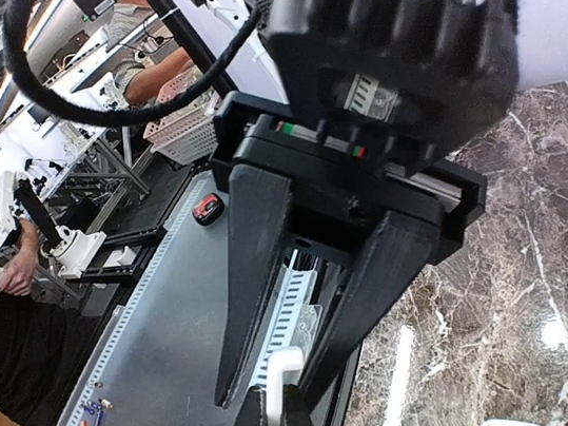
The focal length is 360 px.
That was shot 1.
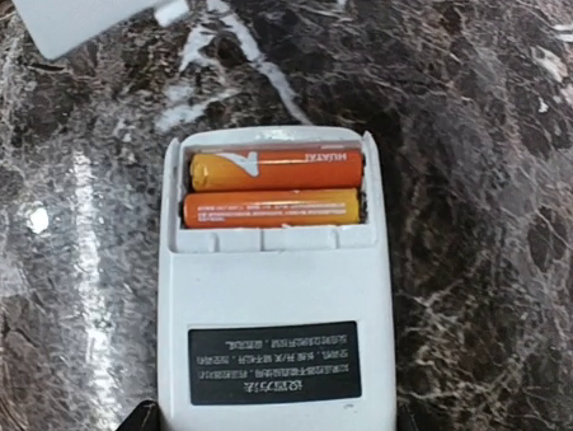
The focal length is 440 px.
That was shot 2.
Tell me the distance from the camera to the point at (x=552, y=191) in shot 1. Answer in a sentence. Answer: It's roughly 33.9 centimeters from the lens.
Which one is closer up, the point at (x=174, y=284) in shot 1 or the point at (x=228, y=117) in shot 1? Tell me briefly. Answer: Should be the point at (x=228, y=117) in shot 1.
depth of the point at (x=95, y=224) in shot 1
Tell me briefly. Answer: 296.6 centimeters from the camera.
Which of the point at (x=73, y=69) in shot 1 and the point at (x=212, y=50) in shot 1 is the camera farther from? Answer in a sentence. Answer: It would be the point at (x=73, y=69) in shot 1.
